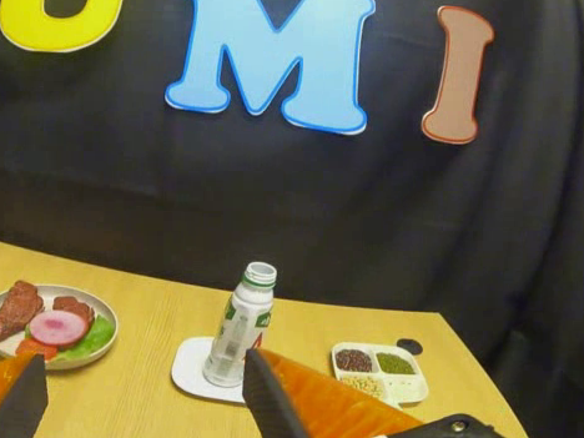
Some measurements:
Of the point at 258,292 and the point at 378,125, the one sitting further away is the point at 378,125.
In the comparison between the point at 28,313 and the point at 189,189, the closer to the camera is the point at 28,313.
The distance from the camera to the point at 298,149 is 27.4 in.
Looking through the camera, the point at 320,171 is about 28.1 in away.
The camera sees the point at 258,125 at a depth of 26.5 in.
